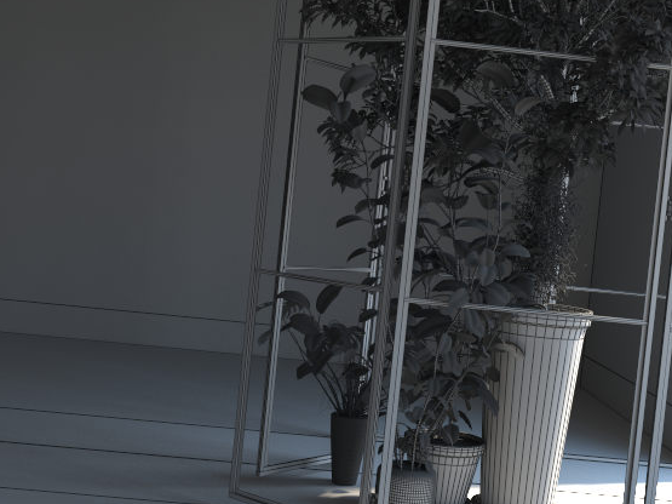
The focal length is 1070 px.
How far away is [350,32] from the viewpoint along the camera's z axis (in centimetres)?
1040

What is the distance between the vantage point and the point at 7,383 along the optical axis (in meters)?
7.89

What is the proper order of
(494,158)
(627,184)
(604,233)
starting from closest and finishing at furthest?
(494,158)
(627,184)
(604,233)

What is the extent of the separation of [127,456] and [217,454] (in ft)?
1.72

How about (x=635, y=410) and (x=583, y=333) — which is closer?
(x=635, y=410)

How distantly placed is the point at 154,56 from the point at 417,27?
245 inches

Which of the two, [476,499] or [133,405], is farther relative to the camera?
[133,405]

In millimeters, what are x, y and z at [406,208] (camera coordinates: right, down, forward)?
(333, -203, 5055)

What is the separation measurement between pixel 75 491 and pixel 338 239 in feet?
18.0

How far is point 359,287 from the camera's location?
475 centimetres

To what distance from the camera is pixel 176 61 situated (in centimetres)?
1040

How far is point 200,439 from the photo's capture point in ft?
21.9

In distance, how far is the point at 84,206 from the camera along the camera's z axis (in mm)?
10449

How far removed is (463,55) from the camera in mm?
5063

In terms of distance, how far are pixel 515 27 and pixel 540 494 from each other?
2358 millimetres

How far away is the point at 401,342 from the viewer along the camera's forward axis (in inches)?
183

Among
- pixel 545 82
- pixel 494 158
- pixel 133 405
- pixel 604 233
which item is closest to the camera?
pixel 494 158

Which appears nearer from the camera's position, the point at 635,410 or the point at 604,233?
the point at 635,410

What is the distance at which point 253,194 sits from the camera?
34.3ft

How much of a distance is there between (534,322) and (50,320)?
6.38m

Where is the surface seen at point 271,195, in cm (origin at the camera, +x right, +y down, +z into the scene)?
(-62, -55, 1046)

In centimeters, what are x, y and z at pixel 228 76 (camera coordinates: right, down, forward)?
(-104, -169, 1041)

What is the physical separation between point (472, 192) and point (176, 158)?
2899 millimetres
